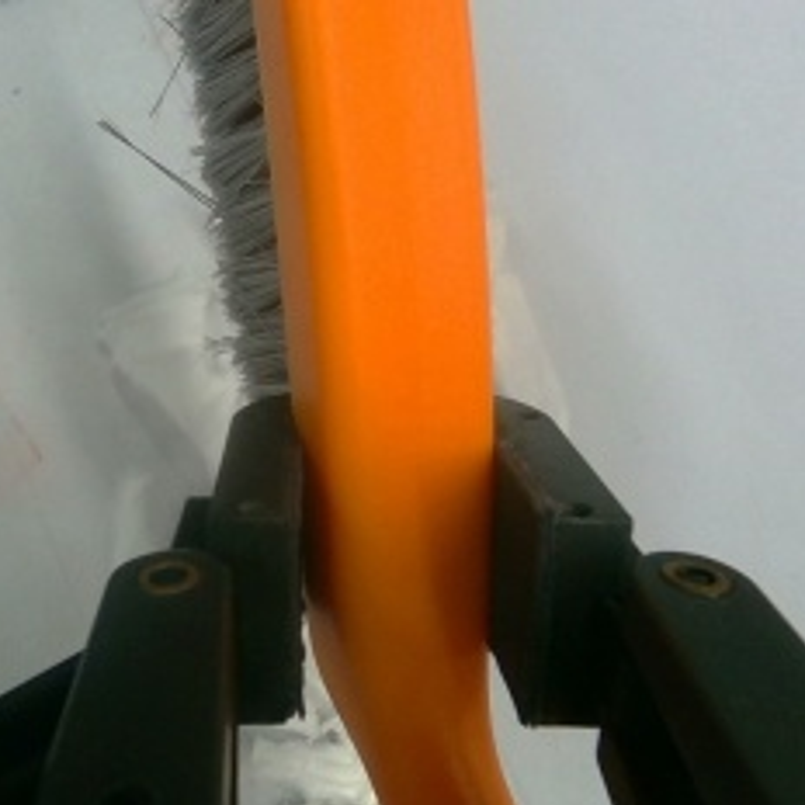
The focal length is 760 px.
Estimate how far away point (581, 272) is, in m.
0.251
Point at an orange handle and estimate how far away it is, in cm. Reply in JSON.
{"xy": [366, 60], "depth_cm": 8.0}
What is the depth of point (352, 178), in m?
0.082
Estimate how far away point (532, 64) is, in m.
0.271
